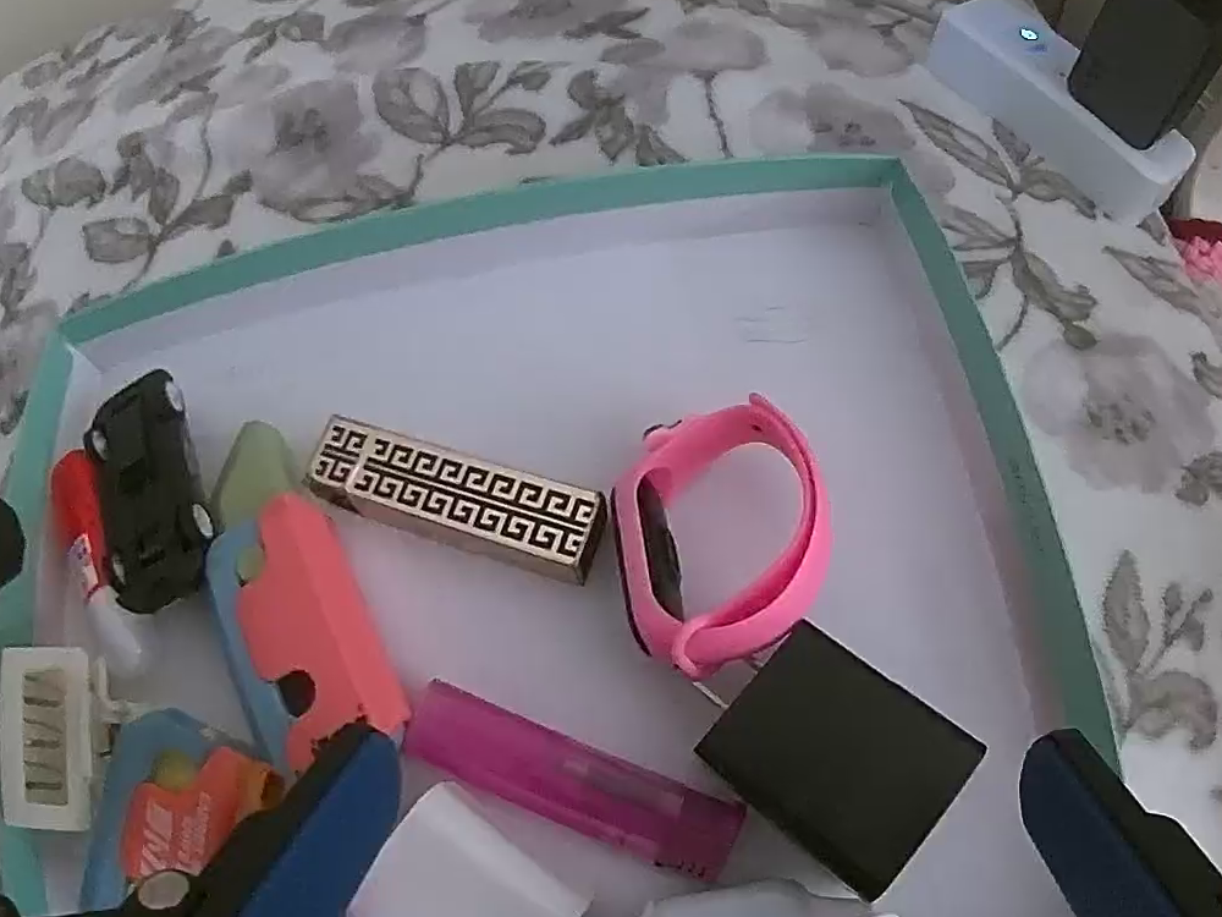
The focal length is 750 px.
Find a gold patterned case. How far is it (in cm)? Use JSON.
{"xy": [538, 523], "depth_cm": 17.6}
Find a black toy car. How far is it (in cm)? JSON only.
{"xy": [157, 523], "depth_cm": 16.4}
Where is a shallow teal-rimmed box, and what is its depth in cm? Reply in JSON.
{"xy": [782, 176], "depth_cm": 21.1}
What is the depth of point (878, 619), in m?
0.188
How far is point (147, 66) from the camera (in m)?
0.278
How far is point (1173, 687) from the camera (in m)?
0.185
